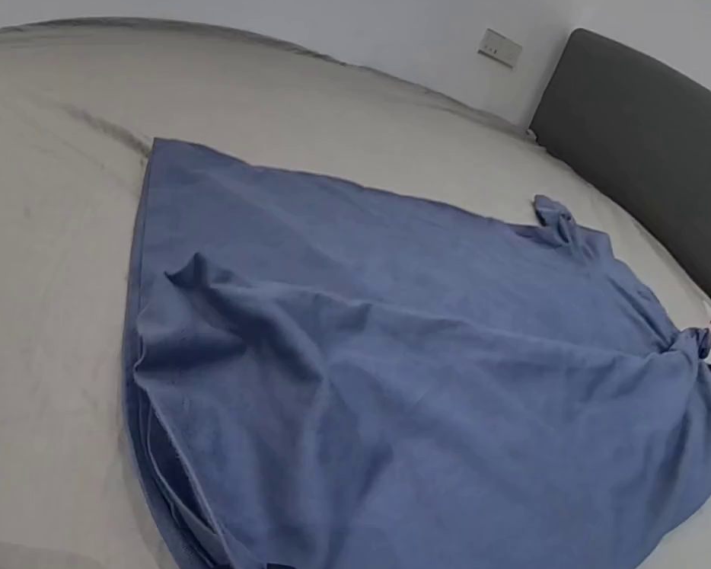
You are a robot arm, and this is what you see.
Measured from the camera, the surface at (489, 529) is 16.6 centimeters away.
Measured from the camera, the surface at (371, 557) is 13.6 centimeters away.
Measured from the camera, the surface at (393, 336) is 23.3 centimeters away.
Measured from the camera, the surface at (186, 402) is 15.4 centimeters away.
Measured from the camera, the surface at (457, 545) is 15.4 centimeters away.
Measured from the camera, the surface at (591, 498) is 20.4 centimeters away.
